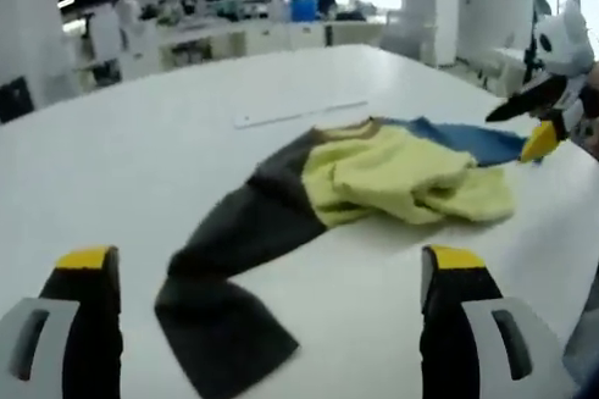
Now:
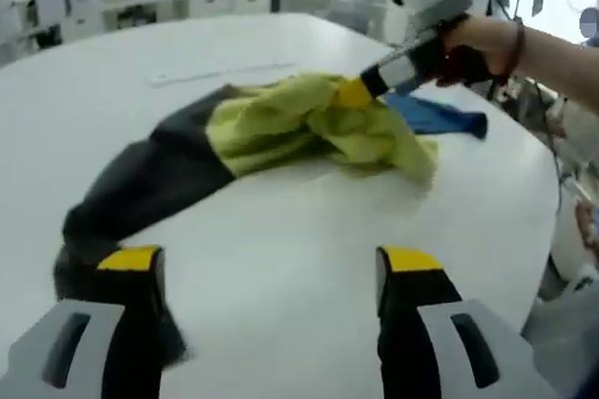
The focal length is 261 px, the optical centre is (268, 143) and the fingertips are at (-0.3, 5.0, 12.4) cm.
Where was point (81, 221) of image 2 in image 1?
[186, 264]
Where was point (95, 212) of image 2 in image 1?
[201, 256]
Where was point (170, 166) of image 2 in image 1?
[269, 213]
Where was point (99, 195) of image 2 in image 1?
[203, 241]
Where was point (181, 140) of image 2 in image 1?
[278, 188]
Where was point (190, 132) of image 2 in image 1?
[287, 179]
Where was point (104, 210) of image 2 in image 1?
[209, 254]
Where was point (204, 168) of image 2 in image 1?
[304, 215]
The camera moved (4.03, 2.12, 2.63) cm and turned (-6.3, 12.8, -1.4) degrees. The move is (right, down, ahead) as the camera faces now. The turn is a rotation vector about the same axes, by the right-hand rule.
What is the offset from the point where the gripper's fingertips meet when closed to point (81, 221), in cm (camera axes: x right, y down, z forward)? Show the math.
Same point in image 1: (186, 264)
Lens distortion: too large to triangulate
Depth by eye ≈ 17.3 cm
Right of the camera ≈ -16.0 cm
Down from the camera ≈ 6.7 cm
Offset = (right, down, depth) − fingertips = (-16.0, 6.7, 17.3) − (-0.3, 5.0, 12.4) = (-15.7, 1.7, 4.9) cm
Would closing now pinch that exact spot? no
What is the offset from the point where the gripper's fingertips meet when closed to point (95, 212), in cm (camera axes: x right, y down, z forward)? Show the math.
Same point in image 1: (201, 256)
Lens distortion: too large to triangulate
Depth by eye ≈ 18.2 cm
Right of the camera ≈ -14.8 cm
Down from the camera ≈ 6.0 cm
Offset = (right, down, depth) − fingertips = (-14.8, 6.0, 18.2) − (-0.3, 5.0, 12.4) = (-14.5, 1.0, 5.8) cm
Would closing now pinch that exact spot? no
